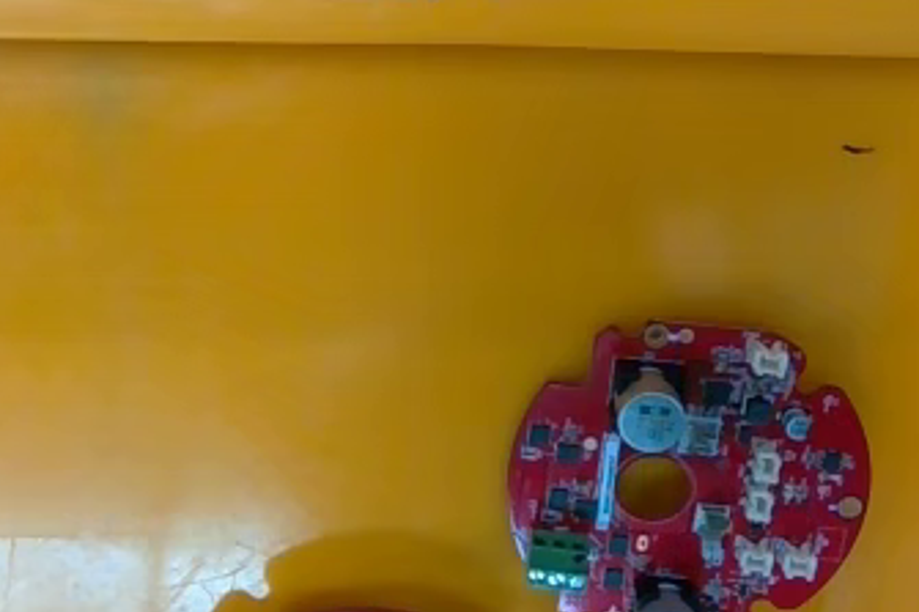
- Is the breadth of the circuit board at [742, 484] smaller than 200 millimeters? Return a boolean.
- true
